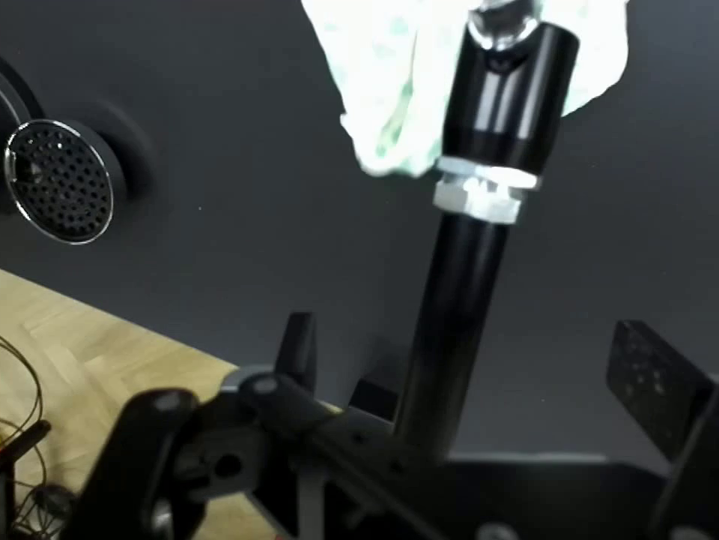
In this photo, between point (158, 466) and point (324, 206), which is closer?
point (158, 466)

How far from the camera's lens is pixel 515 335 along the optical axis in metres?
0.389

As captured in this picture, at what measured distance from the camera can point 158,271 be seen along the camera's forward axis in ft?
1.461

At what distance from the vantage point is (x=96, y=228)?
40.2cm

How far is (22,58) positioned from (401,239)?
303 millimetres

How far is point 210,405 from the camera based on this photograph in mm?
117

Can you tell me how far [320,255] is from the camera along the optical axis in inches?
15.81

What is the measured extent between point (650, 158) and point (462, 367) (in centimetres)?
23.4

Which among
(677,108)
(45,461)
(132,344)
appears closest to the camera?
(677,108)

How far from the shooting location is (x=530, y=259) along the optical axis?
0.364m

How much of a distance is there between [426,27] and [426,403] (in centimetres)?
24.0

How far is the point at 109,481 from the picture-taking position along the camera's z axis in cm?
8.7

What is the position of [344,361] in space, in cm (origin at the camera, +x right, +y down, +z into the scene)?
(-1.2, 7.2, 43.4)

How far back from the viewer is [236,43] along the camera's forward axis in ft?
1.167

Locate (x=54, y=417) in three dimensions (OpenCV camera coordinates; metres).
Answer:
(-0.937, 0.453, 1.692)

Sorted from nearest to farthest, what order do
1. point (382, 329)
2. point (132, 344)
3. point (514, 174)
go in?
point (514, 174) → point (382, 329) → point (132, 344)

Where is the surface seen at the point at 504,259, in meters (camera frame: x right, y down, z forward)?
(0.097, -0.007, 0.369)

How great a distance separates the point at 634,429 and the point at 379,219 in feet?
0.780

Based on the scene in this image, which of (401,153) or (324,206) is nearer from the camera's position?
(401,153)

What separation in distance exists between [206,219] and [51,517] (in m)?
1.847

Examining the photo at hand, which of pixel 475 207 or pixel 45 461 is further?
pixel 45 461

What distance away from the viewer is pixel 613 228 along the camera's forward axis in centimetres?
34.3

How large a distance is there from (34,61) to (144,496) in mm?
417
